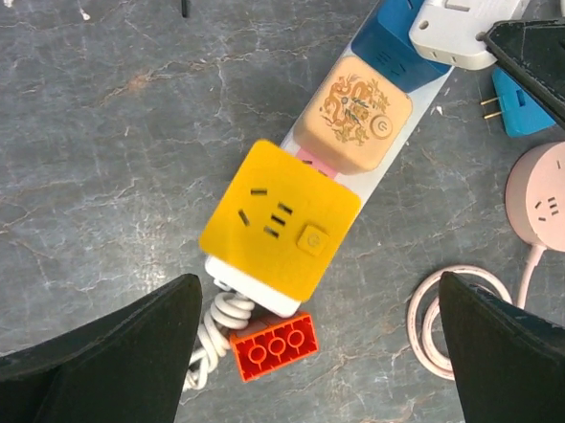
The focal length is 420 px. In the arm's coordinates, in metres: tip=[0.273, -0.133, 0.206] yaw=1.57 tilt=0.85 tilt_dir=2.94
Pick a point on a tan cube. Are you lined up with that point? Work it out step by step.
Tan cube: pixel (354, 115)
Where the gripper would land if lowered straight down: (288, 258)
Gap right in the picture ≈ 0.045 m
Gap up in the picture ≈ 0.084 m
Picture right, in the arm's axes = (cos(yaw), sin(yaw)) = (cos(1.57), sin(1.57)) = (0.001, 1.000)
Picture up, in the arm's axes = (-sin(yaw), cos(yaw)) = (-1.000, 0.001)
Move = gap right * picture right + gap up * picture up = 0.045 * (0.001, 1.000) + 0.084 * (-1.000, 0.001) = (-0.084, 0.045) m
Target = tip + move = (0.273, -0.133) + (-0.084, 0.045) = (0.189, -0.088) m
Distance to move = sqrt((-0.084)^2 + 0.045^2) = 0.095 m
Lined up (within 0.02 m)? 0.095 >= 0.02, so no
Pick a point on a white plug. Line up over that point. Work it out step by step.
White plug: pixel (450, 24)
Where the gripper would land if lowered straight down: (288, 258)
Gap right in the picture ≈ 0.096 m
Gap up in the picture ≈ 0.133 m
Picture right, in the arm's axes = (cos(yaw), sin(yaw)) = (cos(1.57), sin(1.57)) = (0.001, 1.000)
Picture up, in the arm's axes = (-sin(yaw), cos(yaw)) = (-1.000, 0.001)
Move = gap right * picture right + gap up * picture up = 0.096 * (0.001, 1.000) + 0.133 * (-1.000, 0.001) = (-0.133, 0.096) m
Target = tip + move = (0.273, -0.133) + (-0.133, 0.096) = (0.140, -0.037) m
Distance to move = sqrt((-0.133)^2 + 0.096^2) = 0.164 m
Lined up to begin with (within 0.02 m)? 0.164 >= 0.02, so no
